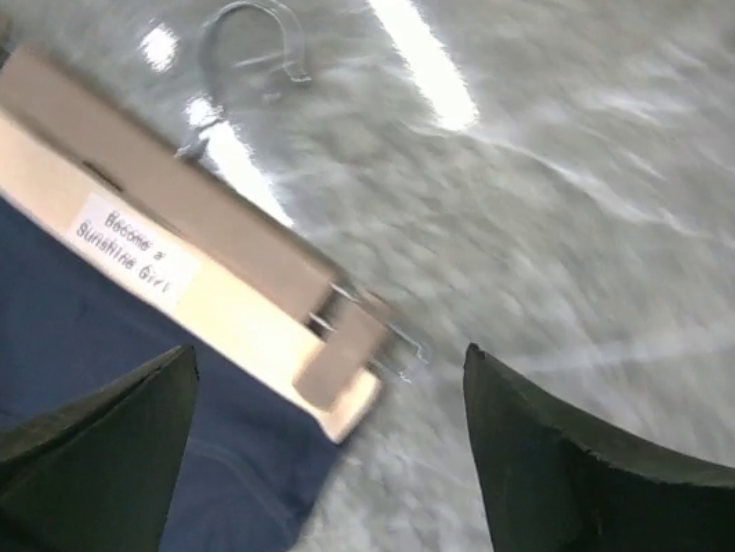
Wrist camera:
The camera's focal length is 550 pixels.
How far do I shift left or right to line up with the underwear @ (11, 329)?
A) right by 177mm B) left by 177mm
B) left by 177mm
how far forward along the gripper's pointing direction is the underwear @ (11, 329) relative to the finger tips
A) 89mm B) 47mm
A) 89mm
